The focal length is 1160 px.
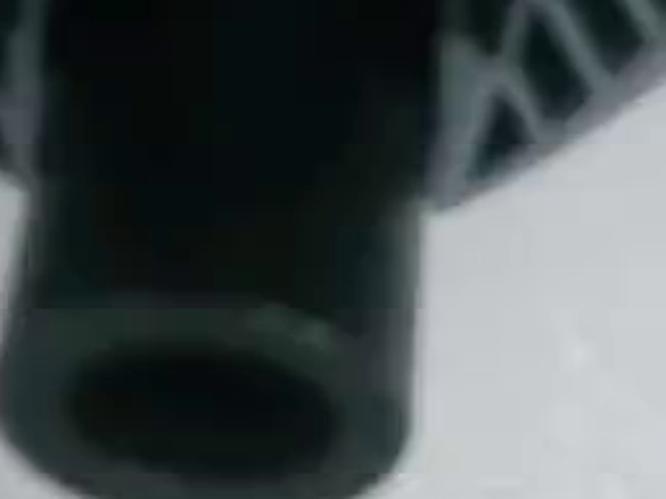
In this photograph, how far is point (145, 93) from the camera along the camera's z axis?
8.1 cm

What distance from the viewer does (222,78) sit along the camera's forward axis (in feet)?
0.265

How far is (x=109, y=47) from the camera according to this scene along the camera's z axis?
8.4 cm

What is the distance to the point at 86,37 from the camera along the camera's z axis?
86 mm

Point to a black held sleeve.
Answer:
[207, 289]
